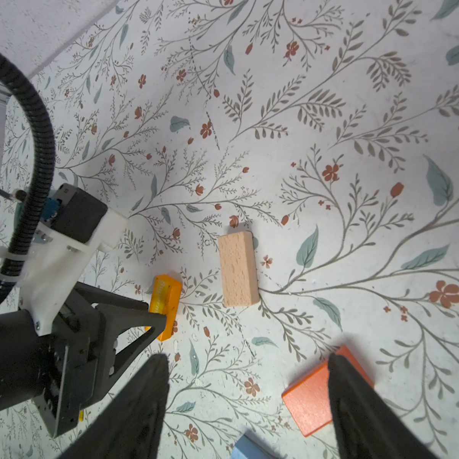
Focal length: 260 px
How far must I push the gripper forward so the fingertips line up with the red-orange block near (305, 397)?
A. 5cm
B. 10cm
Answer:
A
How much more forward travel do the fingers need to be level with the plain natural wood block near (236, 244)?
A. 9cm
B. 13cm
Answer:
B
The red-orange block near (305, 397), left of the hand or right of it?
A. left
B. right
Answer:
B
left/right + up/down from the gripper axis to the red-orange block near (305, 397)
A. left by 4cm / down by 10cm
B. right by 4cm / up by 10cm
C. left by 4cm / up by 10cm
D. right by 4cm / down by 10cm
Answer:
D
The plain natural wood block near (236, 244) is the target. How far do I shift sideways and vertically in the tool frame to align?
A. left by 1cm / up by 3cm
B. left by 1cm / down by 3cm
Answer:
B
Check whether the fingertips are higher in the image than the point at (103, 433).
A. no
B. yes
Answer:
B
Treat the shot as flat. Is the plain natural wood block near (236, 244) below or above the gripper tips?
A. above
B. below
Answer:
A
